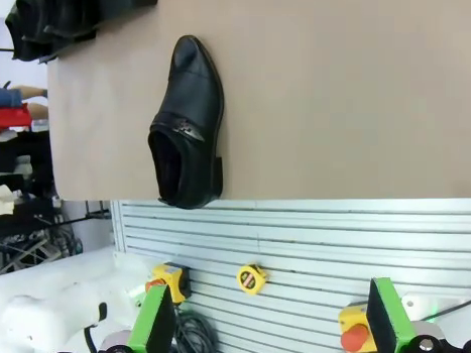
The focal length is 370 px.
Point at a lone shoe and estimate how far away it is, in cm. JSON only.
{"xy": [189, 122], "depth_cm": 52.3}
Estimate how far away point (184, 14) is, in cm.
58.3
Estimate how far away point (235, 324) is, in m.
0.81
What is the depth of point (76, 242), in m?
2.82
